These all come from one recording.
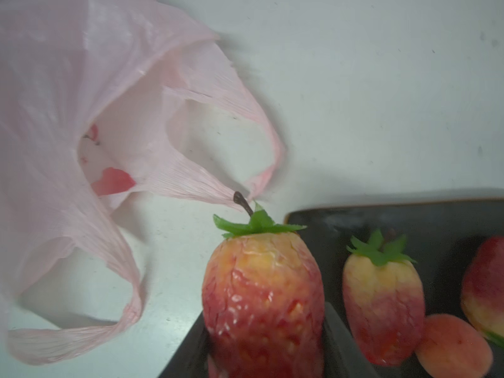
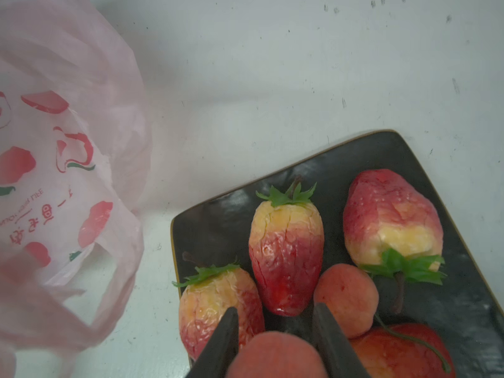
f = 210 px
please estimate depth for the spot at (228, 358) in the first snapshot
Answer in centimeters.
6.8 centimeters
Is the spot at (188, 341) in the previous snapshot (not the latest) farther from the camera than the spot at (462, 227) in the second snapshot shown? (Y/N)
N
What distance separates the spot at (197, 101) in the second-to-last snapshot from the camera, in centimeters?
25.9 centimeters
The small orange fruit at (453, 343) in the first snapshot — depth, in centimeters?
14.0 centimeters
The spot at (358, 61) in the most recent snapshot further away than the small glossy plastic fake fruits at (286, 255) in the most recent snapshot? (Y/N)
Y
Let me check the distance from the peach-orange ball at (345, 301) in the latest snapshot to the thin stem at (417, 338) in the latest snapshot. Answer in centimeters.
4.3 centimeters
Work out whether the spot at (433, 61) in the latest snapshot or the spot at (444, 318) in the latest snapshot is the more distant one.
The spot at (433, 61) in the latest snapshot
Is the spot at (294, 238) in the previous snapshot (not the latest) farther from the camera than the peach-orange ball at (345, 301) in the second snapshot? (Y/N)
N
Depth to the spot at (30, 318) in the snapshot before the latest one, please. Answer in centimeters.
22.2 centimeters
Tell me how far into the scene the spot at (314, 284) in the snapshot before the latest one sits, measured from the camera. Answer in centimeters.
7.5 centimeters
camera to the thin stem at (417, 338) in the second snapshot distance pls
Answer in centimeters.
11.7 centimeters
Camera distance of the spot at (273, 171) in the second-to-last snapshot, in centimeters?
22.2 centimeters
